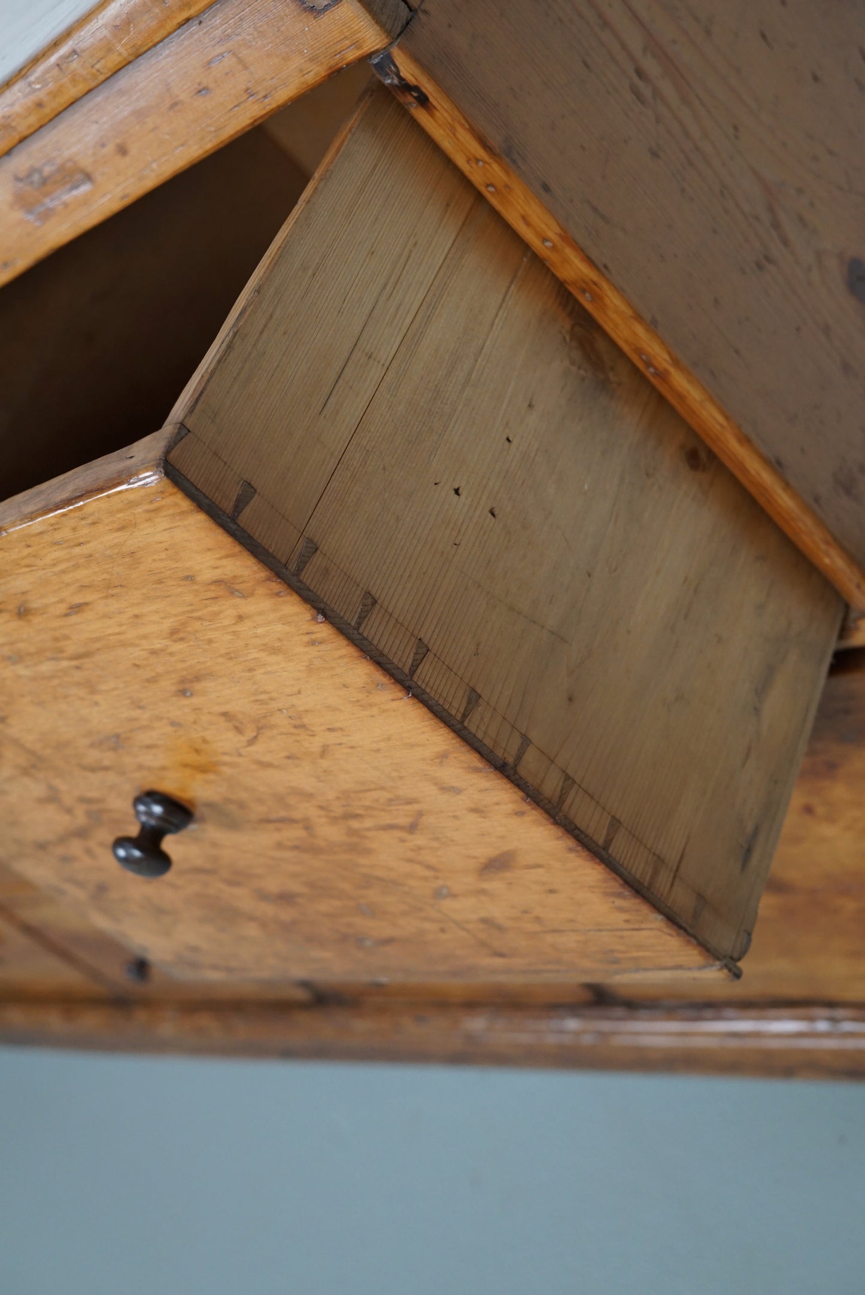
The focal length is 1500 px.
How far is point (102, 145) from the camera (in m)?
0.469
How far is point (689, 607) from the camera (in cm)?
50.8
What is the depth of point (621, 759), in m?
0.478
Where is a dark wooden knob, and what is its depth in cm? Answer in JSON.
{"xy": [152, 834], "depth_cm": 54.3}
